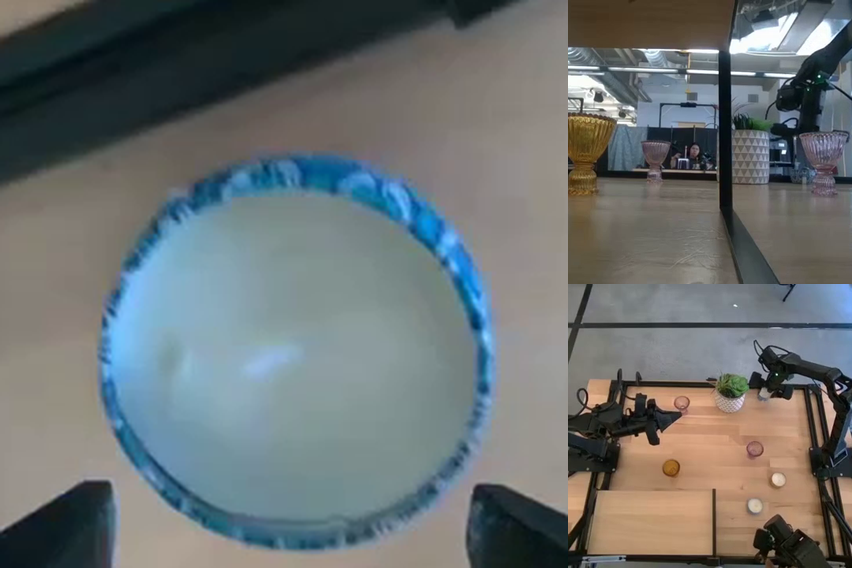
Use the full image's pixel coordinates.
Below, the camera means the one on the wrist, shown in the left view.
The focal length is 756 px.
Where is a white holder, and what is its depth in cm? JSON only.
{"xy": [298, 353], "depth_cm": 11.7}
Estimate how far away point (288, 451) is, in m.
0.121
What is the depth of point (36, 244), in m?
0.149
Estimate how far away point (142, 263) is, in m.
0.112
